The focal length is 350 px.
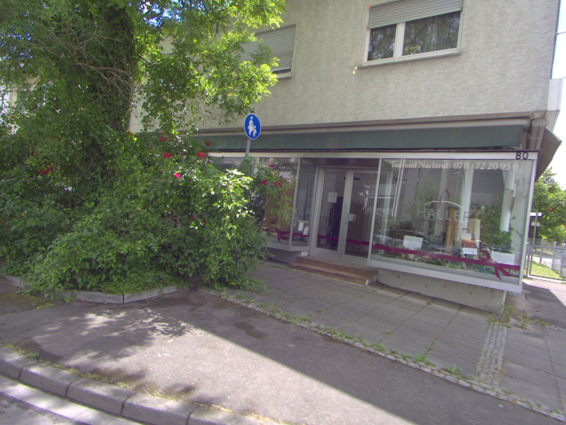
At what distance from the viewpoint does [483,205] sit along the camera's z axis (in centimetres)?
1100

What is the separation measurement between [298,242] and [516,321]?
495cm

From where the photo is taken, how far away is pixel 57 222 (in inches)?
207

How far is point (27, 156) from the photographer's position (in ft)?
19.4

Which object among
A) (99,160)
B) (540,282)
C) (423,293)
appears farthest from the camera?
(540,282)

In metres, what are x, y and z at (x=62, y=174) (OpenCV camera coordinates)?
(-3.96, -0.66, 6.45)

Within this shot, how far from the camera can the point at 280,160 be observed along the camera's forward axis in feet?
30.2

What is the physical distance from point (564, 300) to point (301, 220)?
7269 mm

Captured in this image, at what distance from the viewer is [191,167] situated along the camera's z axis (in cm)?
562

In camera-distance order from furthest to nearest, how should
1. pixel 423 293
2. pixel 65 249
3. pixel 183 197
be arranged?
pixel 423 293 > pixel 183 197 > pixel 65 249

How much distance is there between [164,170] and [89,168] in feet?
4.85

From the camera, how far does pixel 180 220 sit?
5.44 m

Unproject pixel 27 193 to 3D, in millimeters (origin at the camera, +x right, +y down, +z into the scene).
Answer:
(-4529, -318, 6369)

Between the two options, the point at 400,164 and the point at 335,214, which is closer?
the point at 400,164

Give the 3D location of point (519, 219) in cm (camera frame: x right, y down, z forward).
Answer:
(681, 20, 982)

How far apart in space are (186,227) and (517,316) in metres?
6.14

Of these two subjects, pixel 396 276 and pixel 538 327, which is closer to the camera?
pixel 538 327

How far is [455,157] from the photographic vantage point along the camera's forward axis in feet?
21.1

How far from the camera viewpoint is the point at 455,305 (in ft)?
21.4

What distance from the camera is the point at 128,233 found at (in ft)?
16.9

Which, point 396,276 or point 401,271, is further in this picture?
point 396,276

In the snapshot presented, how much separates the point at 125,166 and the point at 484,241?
9.14m

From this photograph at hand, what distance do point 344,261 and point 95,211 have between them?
5527mm
